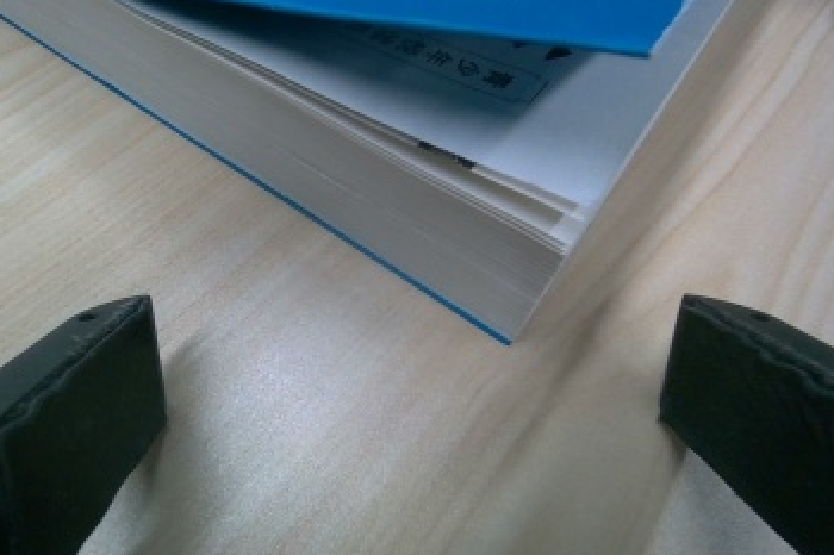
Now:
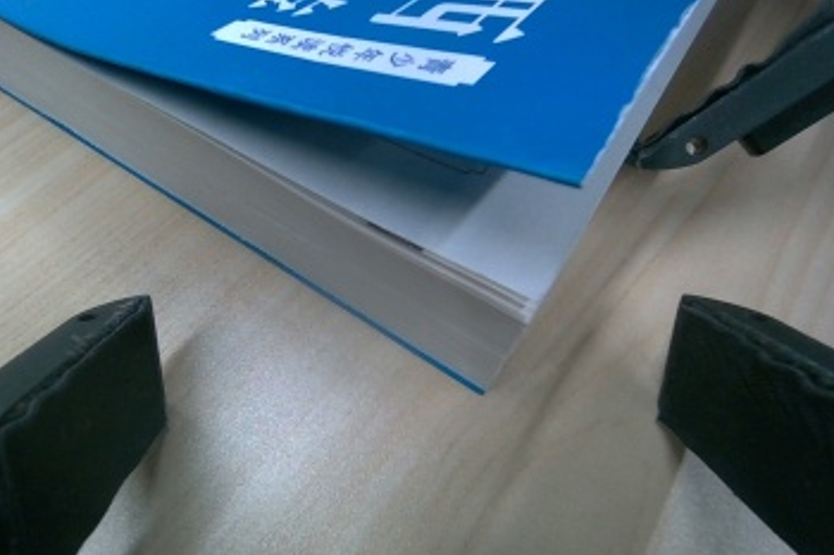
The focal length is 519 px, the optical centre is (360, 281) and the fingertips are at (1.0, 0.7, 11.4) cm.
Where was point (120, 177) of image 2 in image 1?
[165, 135]
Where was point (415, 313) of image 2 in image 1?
[448, 262]
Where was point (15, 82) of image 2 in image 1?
[69, 43]
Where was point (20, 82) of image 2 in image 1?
[75, 43]
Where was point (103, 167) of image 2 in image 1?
[149, 126]
